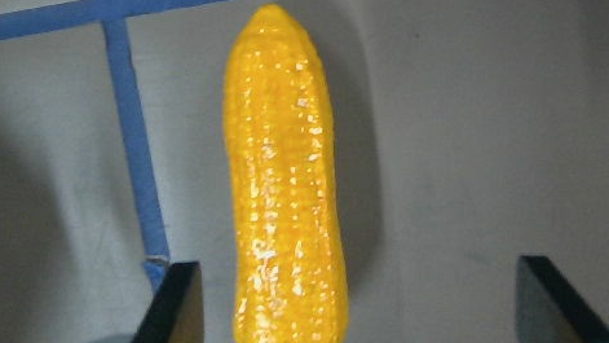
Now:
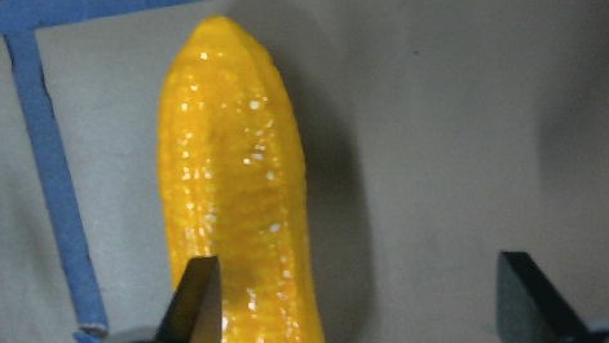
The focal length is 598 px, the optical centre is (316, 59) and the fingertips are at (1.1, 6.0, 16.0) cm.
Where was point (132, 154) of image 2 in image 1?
[197, 115]
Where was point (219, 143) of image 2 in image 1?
[273, 94]
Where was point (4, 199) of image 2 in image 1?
[92, 153]
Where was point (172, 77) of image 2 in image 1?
[238, 46]
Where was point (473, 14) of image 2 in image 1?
[460, 7]
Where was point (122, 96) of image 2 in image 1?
[190, 69]
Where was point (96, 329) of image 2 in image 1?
[159, 259]
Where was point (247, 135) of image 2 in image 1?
[294, 89]
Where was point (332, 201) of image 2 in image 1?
[354, 151]
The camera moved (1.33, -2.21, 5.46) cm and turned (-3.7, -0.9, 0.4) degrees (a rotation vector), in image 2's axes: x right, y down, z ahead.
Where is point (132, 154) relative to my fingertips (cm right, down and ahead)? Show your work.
Same point in image 1: (197, 115)
Lens distortion: small
Without the rotation = (197, 115) rotated by (3.7, 0.9, -0.4) degrees = (207, 77)
Shift in y = 77 - 154 = -77 px
Pixels from centre = 77 - 59 = 18 px
Depth = (focal length * move down - pixels from centre * move ahead) / shift = (598 * (-2.21) - 18 * 5.46) / (-77) = (-1321.58 - 98.28) / (-77) = -1419.86 / (-77) = 18.4 cm
Right of the camera = (x - centre x) * depth / focal length = (132 - 316) * 18.4 / 598 = -5.7 cm
Down from the camera = (y - centre y) * depth / focal length = (154 - 59) * 18.4 / 598 = 2.9 cm
Offset = (right, down, depth) - fingertips = (-5.7, 2.9, 18.4) - (1.1, 6.0, 16.0) = (-6.8, -3.1, 2.4) cm
Between the fingers? no
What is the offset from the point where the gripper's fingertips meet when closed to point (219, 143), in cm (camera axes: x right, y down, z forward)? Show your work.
Same point in image 1: (273, 94)
Lens distortion: small
Without the rotation = (273, 94) rotated by (3.7, 0.9, -0.4) degrees = (283, 56)
Shift in y = 56 - 143 = -87 px
Pixels from centre = 56 - 59 = -3 px
Depth = (focal length * move down - pixels from centre * move ahead) / shift = (598 * (-2.21) - (-3) * 5.46) / (-87) = (-1321.58 - (-16.38)) / (-87) = -1305.2 / (-87) = 15.0 cm
Right of the camera = (x - centre x) * depth / focal length = (219 - 316) * 15.0 / 598 = -2.4 cm
Down from the camera = (y - centre y) * depth / focal length = (143 - 59) * 15.0 / 598 = 2.1 cm
Offset = (right, down, depth) - fingertips = (-2.4, 2.1, 15.0) - (1.1, 6.0, 16.0) = (-3.5, -3.9, -1.0) cm
Between the fingers? no
